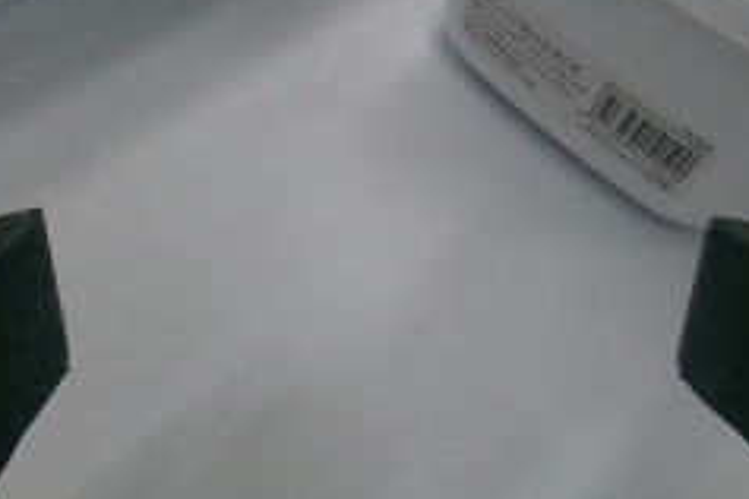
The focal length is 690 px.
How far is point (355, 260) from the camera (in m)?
0.16
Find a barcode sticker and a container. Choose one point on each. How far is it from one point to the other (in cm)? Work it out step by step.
Barcode sticker: at (573, 86), depth ≈ 16.5 cm
Container: at (718, 26), depth ≈ 12.7 cm
Difference across the image ≈ 1.3 cm
Depth difference = 16.5 − 12.7 = 3.8 cm
Total distance = √(difference across the image² + depth difference²) = √(1.3² + 3.8²) = 4.0 cm
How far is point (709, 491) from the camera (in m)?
0.14
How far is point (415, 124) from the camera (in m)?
0.18
